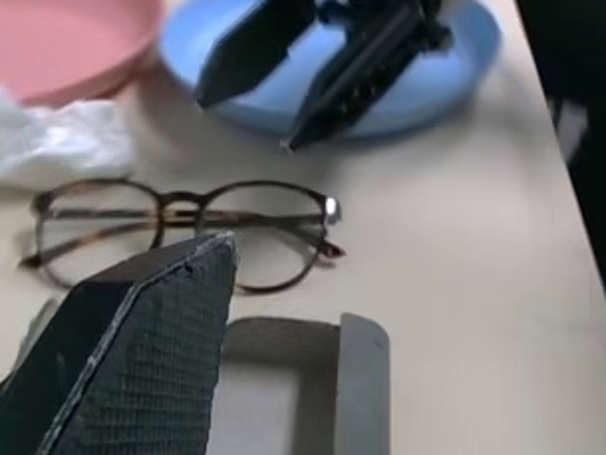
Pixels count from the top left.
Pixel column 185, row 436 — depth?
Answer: 8.8 centimeters
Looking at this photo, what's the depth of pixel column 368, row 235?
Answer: 34.5 centimeters
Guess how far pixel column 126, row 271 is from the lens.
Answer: 8.4 centimeters
